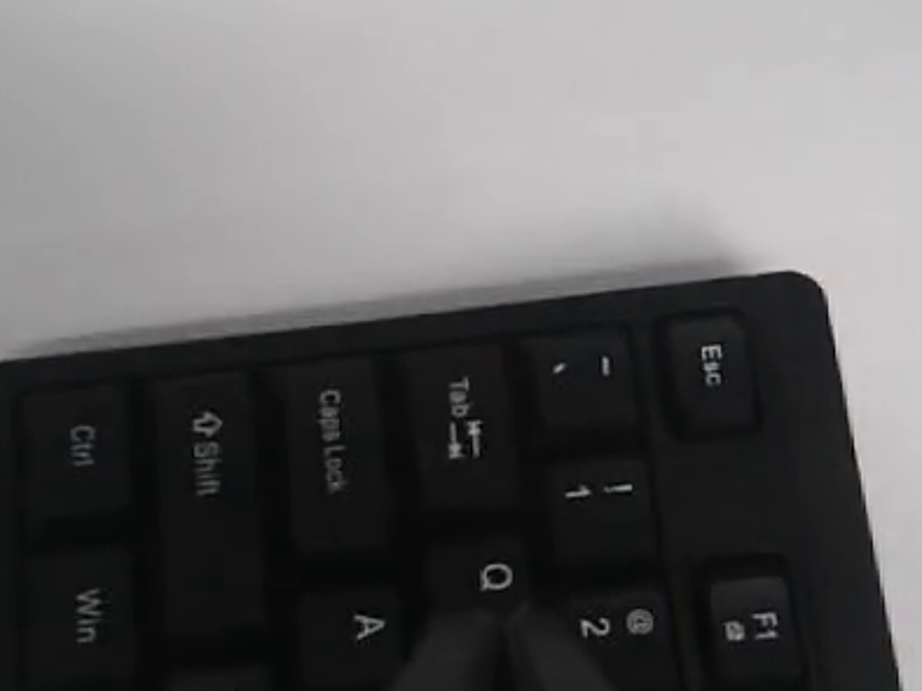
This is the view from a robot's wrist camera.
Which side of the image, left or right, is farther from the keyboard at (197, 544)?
right
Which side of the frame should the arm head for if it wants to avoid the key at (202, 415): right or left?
right
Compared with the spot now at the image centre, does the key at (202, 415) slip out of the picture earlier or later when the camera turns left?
later
